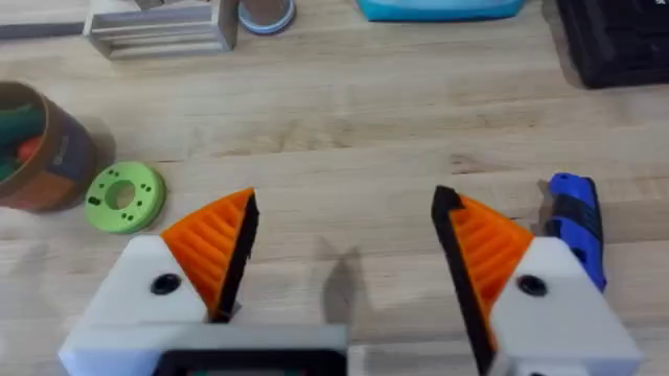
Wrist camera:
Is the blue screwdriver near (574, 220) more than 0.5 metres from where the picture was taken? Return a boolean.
False
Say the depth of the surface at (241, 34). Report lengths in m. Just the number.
0.548
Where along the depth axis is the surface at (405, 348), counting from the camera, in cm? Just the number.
39.0
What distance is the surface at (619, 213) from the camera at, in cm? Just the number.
42.0
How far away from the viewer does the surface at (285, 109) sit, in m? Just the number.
0.498
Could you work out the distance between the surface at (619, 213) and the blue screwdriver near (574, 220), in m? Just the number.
0.078
